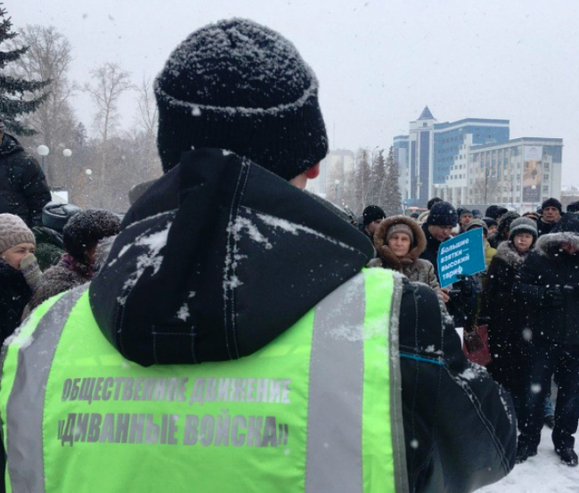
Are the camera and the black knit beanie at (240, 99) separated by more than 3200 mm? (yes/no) no
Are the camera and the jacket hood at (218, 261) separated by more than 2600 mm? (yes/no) no
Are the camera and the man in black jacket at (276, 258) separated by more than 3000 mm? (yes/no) no
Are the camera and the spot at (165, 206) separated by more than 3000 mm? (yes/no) no
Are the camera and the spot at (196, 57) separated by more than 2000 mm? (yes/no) no
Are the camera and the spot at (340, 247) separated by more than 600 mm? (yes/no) yes
